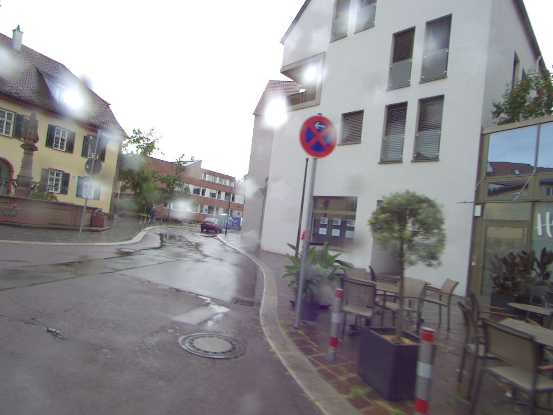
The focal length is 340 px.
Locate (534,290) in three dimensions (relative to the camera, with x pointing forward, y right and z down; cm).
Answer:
(856, 628, 195)

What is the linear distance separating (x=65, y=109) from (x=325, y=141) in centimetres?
2652

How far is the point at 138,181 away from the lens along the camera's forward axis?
127 feet

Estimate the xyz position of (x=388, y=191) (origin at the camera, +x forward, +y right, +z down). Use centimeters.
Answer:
(1359, 437, -62)

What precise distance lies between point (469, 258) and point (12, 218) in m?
16.0

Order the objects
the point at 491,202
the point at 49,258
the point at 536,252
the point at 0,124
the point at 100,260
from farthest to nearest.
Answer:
1. the point at 0,124
2. the point at 491,202
3. the point at 536,252
4. the point at 100,260
5. the point at 49,258

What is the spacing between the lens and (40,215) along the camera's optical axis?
41.6 ft

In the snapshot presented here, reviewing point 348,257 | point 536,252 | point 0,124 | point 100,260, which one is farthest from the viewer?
point 0,124

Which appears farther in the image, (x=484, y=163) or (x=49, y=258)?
(x=484, y=163)

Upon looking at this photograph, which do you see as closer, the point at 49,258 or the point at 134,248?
the point at 49,258

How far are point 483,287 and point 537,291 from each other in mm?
2541

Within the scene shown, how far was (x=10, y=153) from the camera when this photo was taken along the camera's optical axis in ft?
71.5

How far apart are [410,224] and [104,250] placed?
954 centimetres

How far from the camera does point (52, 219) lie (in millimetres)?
13654

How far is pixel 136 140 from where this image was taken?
126ft

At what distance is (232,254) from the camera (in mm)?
14335

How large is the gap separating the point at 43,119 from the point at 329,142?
2573 cm

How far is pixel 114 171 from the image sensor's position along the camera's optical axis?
28732 mm

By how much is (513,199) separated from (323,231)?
7441 mm

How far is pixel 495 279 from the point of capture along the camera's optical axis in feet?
28.8

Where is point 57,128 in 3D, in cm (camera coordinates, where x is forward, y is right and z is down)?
(2436, -1602, -557)

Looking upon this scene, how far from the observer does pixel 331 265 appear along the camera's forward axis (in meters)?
5.48

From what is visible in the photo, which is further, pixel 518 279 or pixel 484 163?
pixel 484 163
